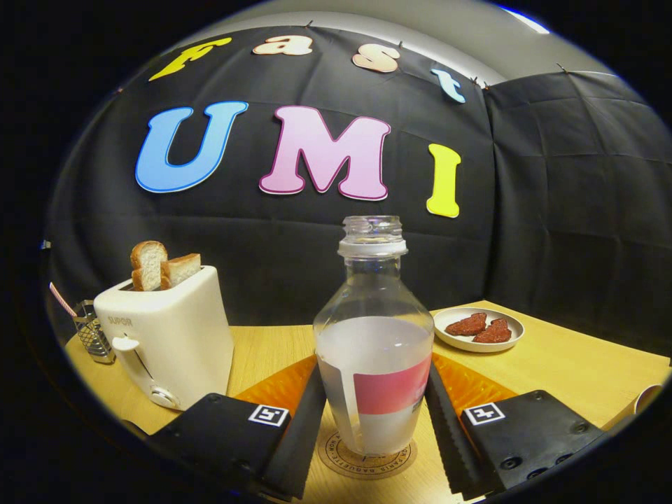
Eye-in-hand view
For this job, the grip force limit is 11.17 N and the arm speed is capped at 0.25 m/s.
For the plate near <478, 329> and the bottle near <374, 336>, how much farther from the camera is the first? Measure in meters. 0.266 metres.
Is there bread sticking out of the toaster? Yes, there is bread sticking out of the top of the toaster.
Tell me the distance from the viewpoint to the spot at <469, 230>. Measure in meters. 0.770 metres.
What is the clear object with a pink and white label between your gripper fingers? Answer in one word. Bottle
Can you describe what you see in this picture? A gripper is around an open clear bottle on a wooden table, with a white toaster holding bread on the left, a plate of reddish-brown food on the right, and colourful letters reading "Fast UMI" on a black curtain behind.
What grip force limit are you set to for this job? The grip force limit is 11.17 N.
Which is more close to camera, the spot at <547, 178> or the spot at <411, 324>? The spot at <411, 324>.
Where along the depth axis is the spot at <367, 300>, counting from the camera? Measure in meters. 0.100 metres.
